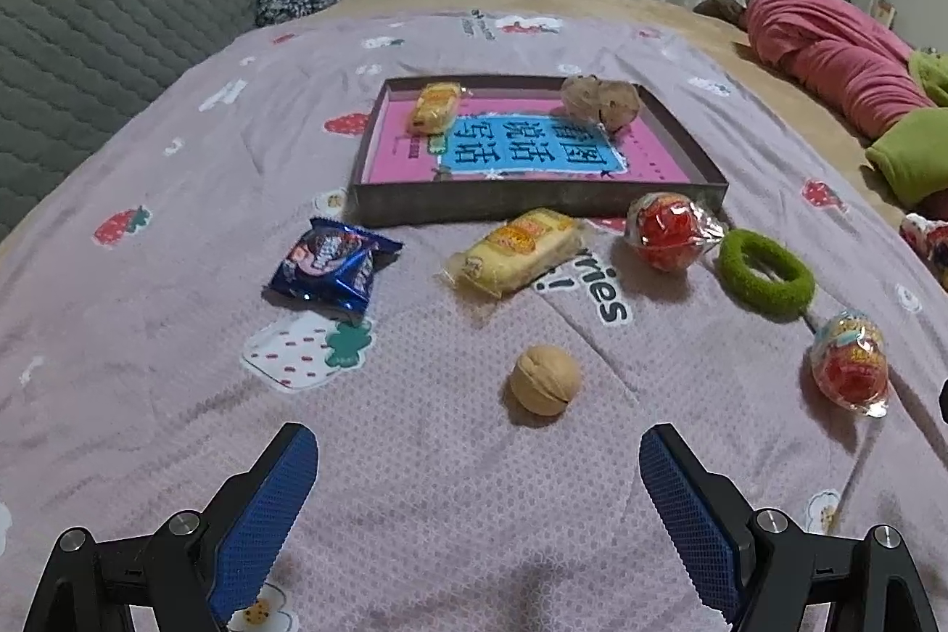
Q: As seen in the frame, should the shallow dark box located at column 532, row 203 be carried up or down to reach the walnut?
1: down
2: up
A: 1
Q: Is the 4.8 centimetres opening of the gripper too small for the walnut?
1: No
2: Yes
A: 1
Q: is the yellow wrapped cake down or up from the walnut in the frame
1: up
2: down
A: 1
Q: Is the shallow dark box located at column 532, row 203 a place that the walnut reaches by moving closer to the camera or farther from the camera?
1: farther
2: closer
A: 1
